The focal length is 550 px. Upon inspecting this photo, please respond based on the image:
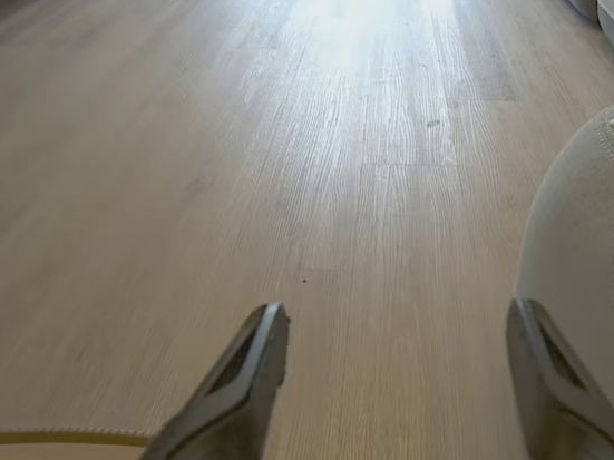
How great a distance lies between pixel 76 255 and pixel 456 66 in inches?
38.57

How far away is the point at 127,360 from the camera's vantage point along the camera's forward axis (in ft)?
2.341

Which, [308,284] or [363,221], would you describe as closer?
[308,284]

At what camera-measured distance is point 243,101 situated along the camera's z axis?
1273 millimetres

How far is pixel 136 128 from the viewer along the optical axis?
3.957 feet

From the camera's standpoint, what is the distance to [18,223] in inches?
38.28

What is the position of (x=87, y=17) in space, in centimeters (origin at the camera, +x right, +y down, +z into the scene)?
(-68.4, -67.4, 184.6)

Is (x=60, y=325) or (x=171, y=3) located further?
(x=171, y=3)

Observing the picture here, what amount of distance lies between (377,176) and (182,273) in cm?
37.7

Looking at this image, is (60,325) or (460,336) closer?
(460,336)

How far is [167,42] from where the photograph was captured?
161.1cm

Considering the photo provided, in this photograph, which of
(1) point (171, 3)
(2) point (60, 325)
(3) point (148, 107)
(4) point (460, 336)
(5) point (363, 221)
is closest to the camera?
(4) point (460, 336)

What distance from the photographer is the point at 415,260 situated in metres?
0.802

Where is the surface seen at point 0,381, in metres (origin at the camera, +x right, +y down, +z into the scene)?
(-0.360, 0.181, 0.711)

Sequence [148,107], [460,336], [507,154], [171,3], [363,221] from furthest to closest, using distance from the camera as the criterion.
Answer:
[171,3]
[148,107]
[507,154]
[363,221]
[460,336]

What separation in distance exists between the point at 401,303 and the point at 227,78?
871 mm

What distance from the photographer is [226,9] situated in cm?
182.6

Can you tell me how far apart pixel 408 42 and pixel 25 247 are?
1084mm

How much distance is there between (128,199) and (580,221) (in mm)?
800

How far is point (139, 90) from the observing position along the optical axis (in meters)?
1.356

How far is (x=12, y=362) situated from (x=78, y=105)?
0.746 meters

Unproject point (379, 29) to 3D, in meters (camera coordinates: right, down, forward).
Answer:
(0.218, -0.598, 1.621)

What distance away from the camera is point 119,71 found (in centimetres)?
146.5
